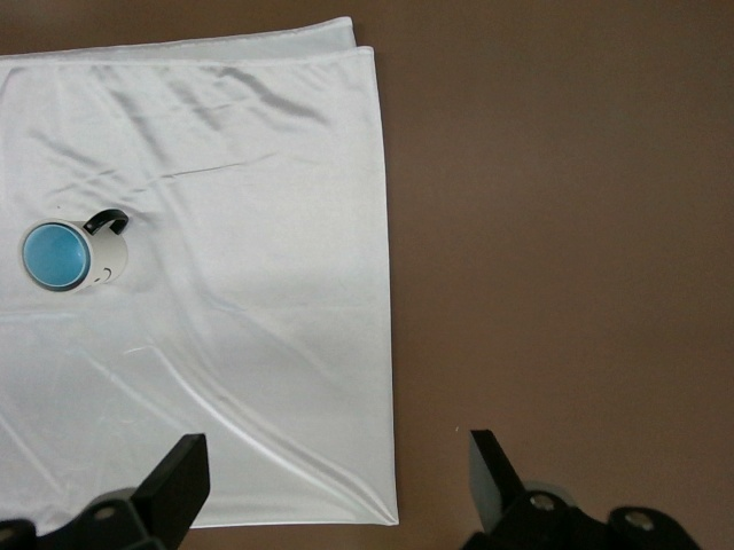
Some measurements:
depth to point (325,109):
59cm
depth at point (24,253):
53cm
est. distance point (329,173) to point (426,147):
13cm
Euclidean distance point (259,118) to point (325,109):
9cm
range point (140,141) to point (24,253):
20cm
